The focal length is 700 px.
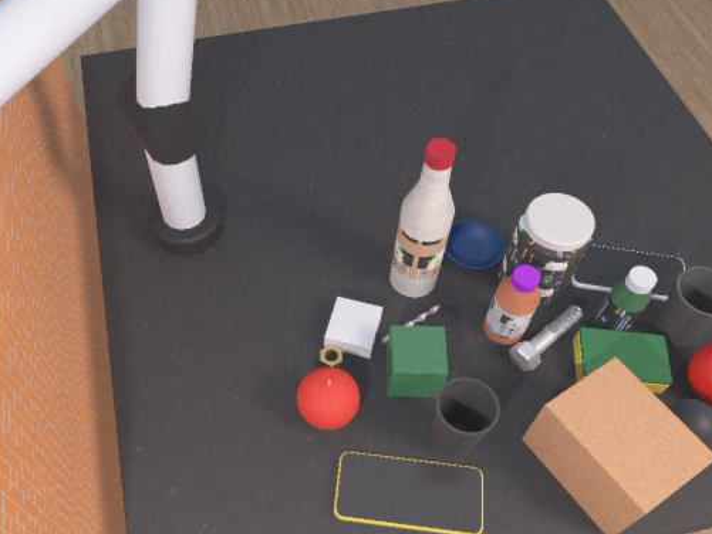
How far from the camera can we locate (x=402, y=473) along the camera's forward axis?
0.76m

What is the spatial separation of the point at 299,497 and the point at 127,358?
0.27 m

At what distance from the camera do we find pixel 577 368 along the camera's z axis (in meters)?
0.85

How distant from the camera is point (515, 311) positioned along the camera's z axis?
0.81 m

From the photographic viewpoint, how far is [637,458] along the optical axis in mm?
696

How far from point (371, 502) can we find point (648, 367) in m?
0.36

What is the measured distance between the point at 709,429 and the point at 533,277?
246 mm

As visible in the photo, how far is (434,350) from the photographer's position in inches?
31.20

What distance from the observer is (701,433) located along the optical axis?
0.77m

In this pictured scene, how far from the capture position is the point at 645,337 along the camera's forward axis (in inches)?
33.78

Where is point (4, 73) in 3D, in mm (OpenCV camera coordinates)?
(-272, -150, 539)

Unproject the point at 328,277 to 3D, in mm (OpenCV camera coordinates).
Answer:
(-36, 15, 919)

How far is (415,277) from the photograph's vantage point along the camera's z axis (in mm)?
873

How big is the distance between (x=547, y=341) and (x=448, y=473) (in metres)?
0.21
